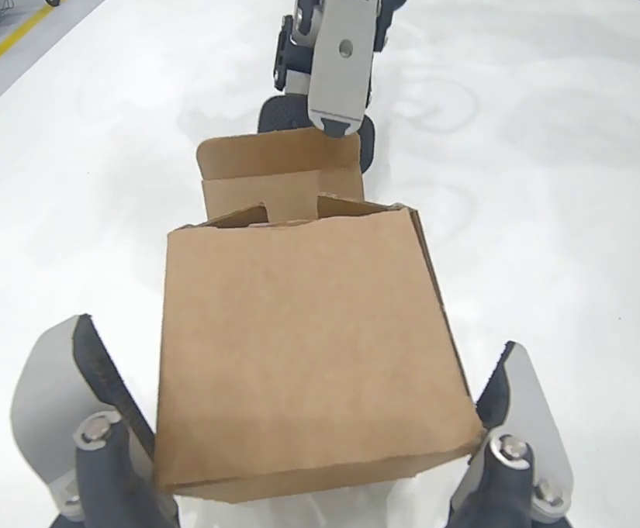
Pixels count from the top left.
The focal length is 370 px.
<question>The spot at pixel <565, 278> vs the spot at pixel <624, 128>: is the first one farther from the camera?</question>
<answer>No.</answer>
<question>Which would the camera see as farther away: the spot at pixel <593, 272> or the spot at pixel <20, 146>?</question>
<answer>Looks like the spot at pixel <20, 146>.</answer>
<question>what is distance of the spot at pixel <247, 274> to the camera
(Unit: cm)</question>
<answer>11.6 centimeters or so.</answer>
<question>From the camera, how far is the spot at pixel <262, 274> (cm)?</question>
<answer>Somewhere near 11.5 centimeters.</answer>
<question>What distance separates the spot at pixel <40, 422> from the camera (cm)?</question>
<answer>Estimated at 7.5 centimeters.</answer>
